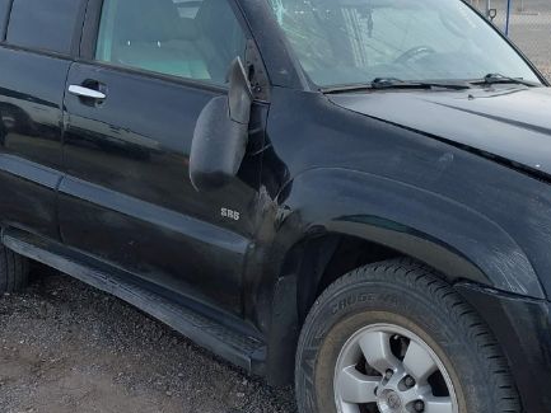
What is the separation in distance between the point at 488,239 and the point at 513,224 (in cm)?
8

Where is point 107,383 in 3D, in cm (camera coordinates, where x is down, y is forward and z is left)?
(76, 364, 71)

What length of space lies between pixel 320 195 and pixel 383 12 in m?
1.27

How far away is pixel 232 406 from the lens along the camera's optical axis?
3411 mm

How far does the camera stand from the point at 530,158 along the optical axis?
2337 millimetres

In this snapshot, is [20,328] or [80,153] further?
[20,328]

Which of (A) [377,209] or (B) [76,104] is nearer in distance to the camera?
(A) [377,209]

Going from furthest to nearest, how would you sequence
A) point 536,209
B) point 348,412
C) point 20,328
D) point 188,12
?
point 20,328 > point 188,12 > point 348,412 > point 536,209

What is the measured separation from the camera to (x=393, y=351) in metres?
2.57

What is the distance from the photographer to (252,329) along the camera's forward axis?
2986mm

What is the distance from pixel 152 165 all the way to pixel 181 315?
23.0 inches

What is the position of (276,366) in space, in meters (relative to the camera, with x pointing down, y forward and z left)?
(0.56, 2.90, -0.01)

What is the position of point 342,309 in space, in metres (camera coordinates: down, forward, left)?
(0.32, 2.57, -0.21)

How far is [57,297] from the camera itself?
4.59 meters

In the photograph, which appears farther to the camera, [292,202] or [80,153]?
[80,153]

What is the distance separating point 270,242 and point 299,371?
45 cm

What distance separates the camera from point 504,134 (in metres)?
2.54

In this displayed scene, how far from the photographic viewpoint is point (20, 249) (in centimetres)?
411

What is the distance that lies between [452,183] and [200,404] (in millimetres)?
1629

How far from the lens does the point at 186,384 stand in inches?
142

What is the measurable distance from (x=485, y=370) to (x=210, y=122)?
1.19 metres

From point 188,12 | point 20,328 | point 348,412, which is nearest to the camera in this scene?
point 348,412

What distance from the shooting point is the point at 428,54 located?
136 inches
